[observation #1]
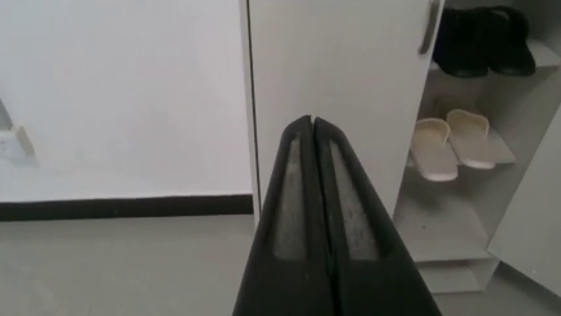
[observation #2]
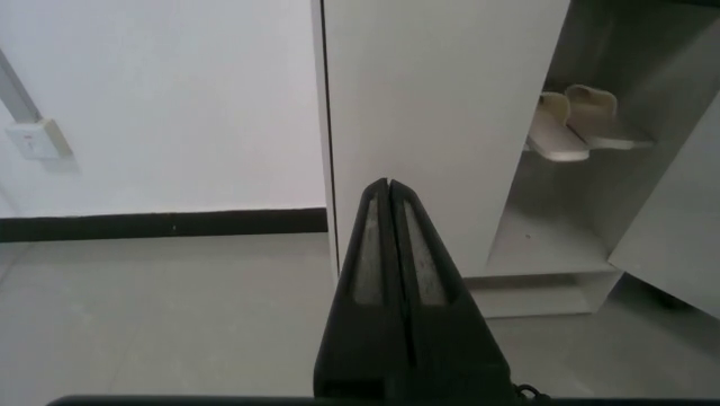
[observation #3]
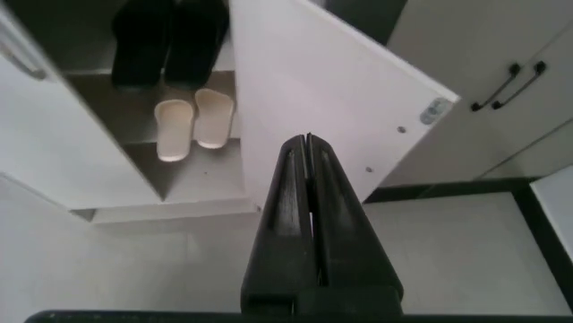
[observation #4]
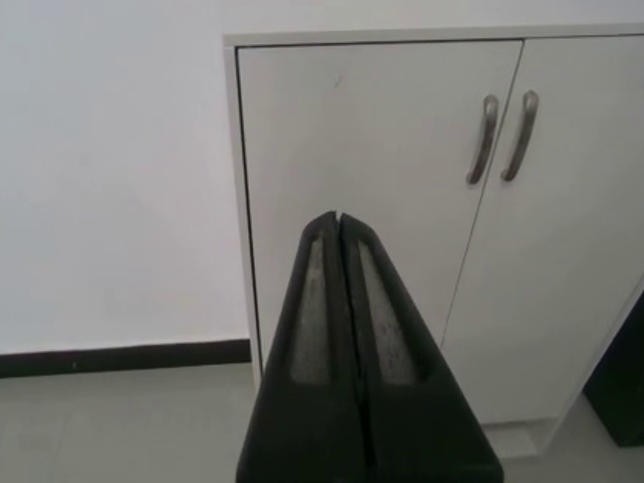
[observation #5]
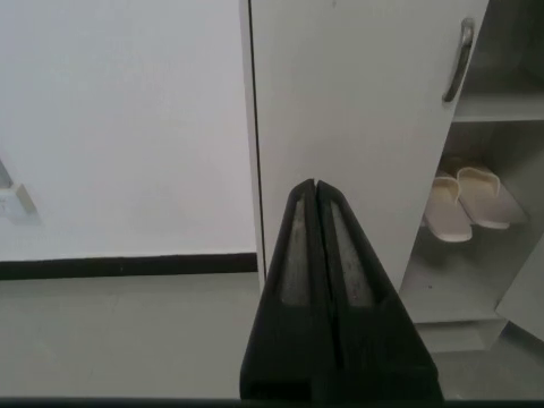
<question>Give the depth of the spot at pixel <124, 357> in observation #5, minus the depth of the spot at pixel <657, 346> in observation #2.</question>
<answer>15.2 cm</answer>
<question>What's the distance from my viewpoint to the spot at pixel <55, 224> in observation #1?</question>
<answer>100.9 cm</answer>
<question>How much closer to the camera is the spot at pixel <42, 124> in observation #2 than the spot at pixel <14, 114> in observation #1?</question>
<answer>21.3 cm</answer>
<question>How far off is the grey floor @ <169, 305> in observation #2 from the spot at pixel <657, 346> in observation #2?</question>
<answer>85.9 cm</answer>
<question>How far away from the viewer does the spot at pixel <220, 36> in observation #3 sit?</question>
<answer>52.9 cm</answer>
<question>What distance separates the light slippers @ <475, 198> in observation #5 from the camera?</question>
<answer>62.4 cm</answer>
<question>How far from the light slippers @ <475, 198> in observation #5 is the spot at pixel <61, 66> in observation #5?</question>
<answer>72.3 cm</answer>
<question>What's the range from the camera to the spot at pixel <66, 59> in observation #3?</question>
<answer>50.9 cm</answer>
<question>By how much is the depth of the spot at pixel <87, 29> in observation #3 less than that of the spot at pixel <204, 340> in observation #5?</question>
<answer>27.3 cm</answer>
